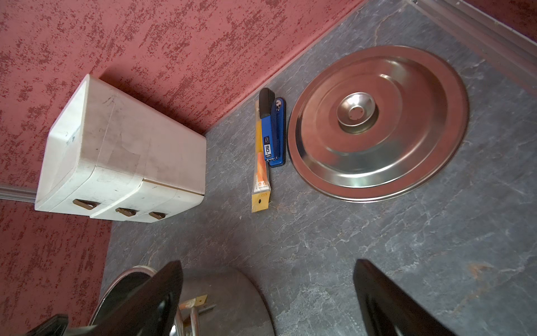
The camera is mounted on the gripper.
Q1. How much more forward travel do the fingers need to be level with the blue stapler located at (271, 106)?
Options: 62 centimetres | 17 centimetres | 33 centimetres
A1. 33 centimetres

Q2. For a straight-on approach to the round steel lid, what lateral and vertical repositioning does the gripper need first?
Options: right by 17 centimetres; up by 2 centimetres | left by 17 centimetres; up by 2 centimetres
A2. right by 17 centimetres; up by 2 centimetres

Q3. Which direction and how far sideways to align the fingertips with the blue stapler? Round it.
A3. Right by 1 centimetre

Q4. Report the depth value at the round steel lid.
Options: 29 centimetres | 13 centimetres | 19 centimetres
A4. 29 centimetres

Q5. My camera shows the blue stapler; should I move up or down in this frame to point straight at it?
Options: down | up
A5. up

